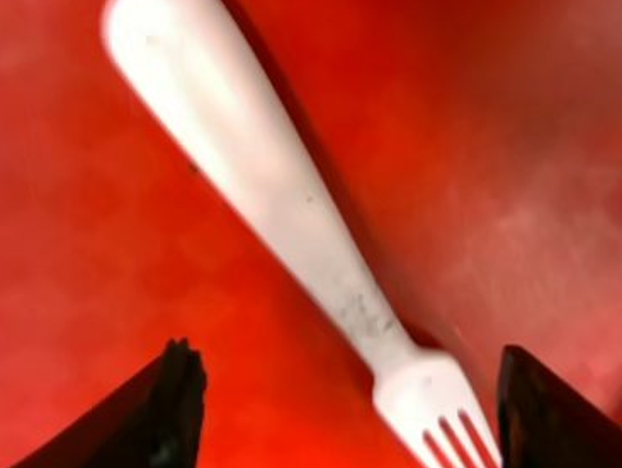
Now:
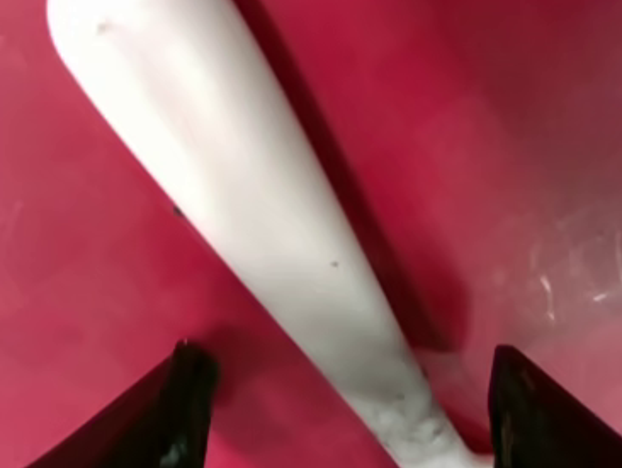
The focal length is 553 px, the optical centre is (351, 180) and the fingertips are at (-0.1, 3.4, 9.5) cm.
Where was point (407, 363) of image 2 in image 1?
[365, 274]
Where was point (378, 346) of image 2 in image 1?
[341, 258]
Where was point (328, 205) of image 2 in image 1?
[305, 159]
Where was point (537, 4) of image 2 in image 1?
[439, 12]
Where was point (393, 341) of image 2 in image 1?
[352, 255]
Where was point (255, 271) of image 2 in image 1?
[253, 205]
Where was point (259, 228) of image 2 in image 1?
[255, 178]
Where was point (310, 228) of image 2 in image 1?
[293, 175]
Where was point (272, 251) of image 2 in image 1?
[266, 192]
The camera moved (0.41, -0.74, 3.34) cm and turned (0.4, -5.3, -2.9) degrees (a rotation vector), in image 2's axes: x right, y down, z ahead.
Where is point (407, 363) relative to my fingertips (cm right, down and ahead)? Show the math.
Match in image 1: (365, 274)
Lens distortion: small
Corrected for the turn = (365, 274) rotated by (-0.4, 5.3, 2.9) degrees = (412, 280)
Shift in y = 280 - 363 = -83 px
Pixels from centre = 280 - 180 = 100 px
Depth = (focal length × move down - pixels from centre × move ahead) / shift = (553 × (-0.74) - 100 × 3.34) / (-83) = (-409.22 - 334) / (-83) = -743.22 / (-83) = 9.0 cm
Right of the camera = (x - centre x) × depth / focal length = (407 - 351) × 9.0 / 553 = 0.9 cm
Down from the camera = (y - centre y) × depth / focal length = (363 - 180) × 9.0 / 553 = 3.0 cm
Offset = (right, down, depth) - fingertips = (0.9, 3.0, 9.0) - (-0.1, 3.4, 9.5) = (1.0, -0.4, -0.5) cm
Would closing now pinch that exact spot? yes
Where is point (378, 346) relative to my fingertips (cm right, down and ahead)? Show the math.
Match in image 1: (341, 258)
Lens distortion: small
Corrected for the turn = (341, 258) rotated by (-0.4, 5.3, 2.9) degrees = (388, 263)
Shift in y = 263 - 346 = -83 px
Pixels from centre = 263 - 180 = 83 px
Depth = (focal length × move down - pixels from centre × move ahead) / shift = (553 × (-0.74) - 83 × 3.34) / (-83) = (-409.22 - 277.22) / (-83) = -686.44 / (-83) = 8.3 cm
Right of the camera = (x - centre x) × depth / focal length = (378 - 351) × 8.3 / 553 = 0.4 cm
Down from the camera = (y - centre y) × depth / focal length = (346 - 180) × 8.3 / 553 = 2.5 cm
Offset = (right, down, depth) - fingertips = (0.4, 2.5, 8.3) - (-0.1, 3.4, 9.5) = (0.5, -0.9, -1.2) cm
Would closing now pinch that exact spot? maybe
